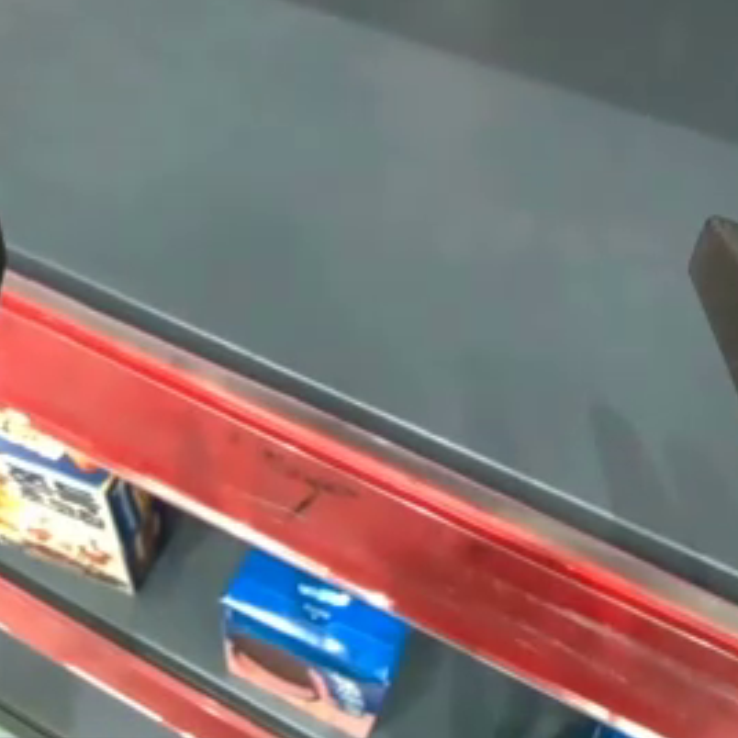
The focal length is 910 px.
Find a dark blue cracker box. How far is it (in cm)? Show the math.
Location: (309, 640)
Edges: (224, 601), (389, 683)
Apparent span = √((389 − 224)² + (683 − 601)²) = 184 px
Physical span ≈ 9.2 cm
Depth = focal length × physical span / apparent span = 910 × 9.2 / 184 = 45.5 cm
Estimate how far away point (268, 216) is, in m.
0.275
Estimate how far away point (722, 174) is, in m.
0.298
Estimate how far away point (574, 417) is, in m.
0.242
